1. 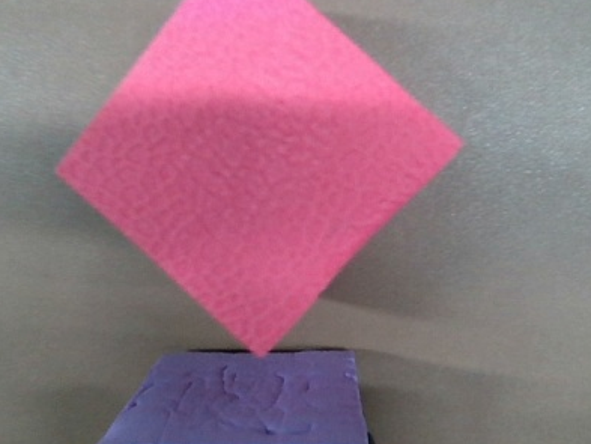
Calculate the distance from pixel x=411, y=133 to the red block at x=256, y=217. ~1.3 inches
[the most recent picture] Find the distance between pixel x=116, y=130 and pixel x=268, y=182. ~1.3 inches
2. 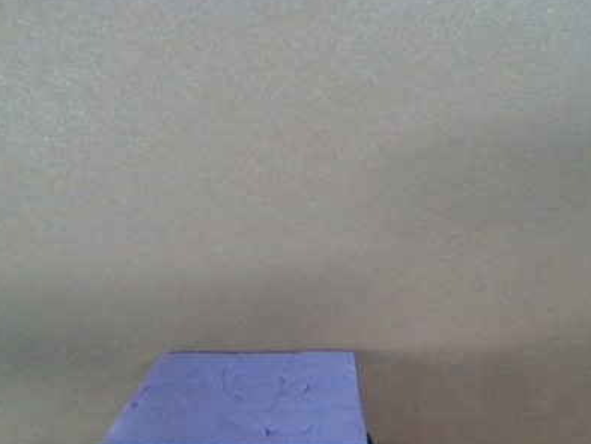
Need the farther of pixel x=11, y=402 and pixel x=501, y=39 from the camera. Pixel x=11, y=402
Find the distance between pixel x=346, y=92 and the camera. ~6.7 inches
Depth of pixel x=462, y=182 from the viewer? ~6.7 inches
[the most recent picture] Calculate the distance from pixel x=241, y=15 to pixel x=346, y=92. ~1.5 inches
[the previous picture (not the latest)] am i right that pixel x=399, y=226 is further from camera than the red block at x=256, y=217 Yes
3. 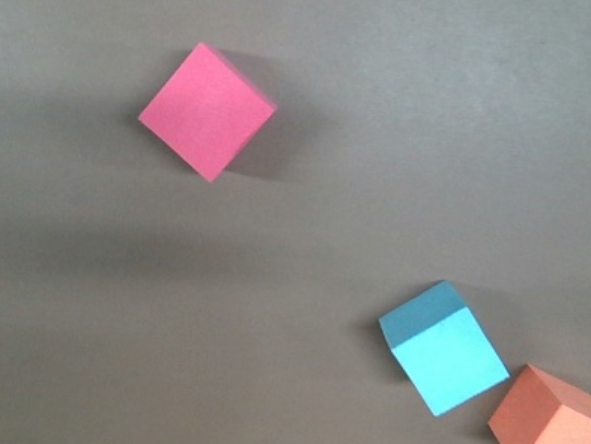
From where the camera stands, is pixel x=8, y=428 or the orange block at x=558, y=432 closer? The orange block at x=558, y=432
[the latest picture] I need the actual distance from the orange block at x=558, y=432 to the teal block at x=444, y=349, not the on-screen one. ~4.0 inches
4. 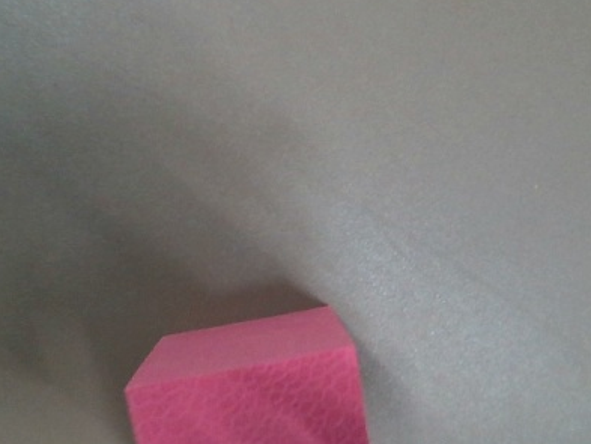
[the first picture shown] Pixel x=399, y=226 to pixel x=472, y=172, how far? ~1.0 inches
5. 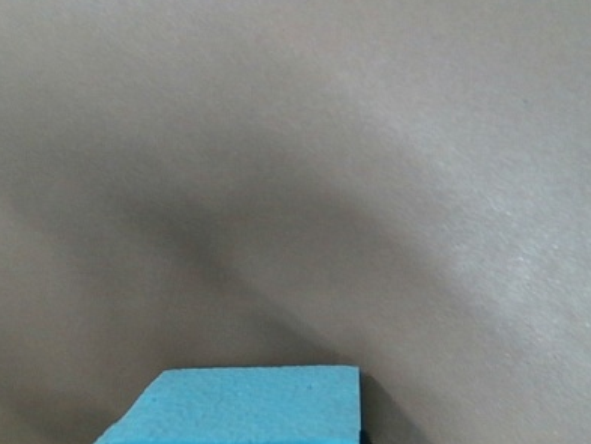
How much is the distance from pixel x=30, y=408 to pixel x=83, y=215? ~2.6 inches
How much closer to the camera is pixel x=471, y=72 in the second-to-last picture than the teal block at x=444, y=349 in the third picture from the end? 7.0 inches
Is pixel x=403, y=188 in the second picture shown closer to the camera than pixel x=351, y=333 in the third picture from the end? Yes
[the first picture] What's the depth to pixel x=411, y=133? ~4.3 inches
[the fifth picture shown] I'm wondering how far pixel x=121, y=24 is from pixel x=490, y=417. ~6.3 inches
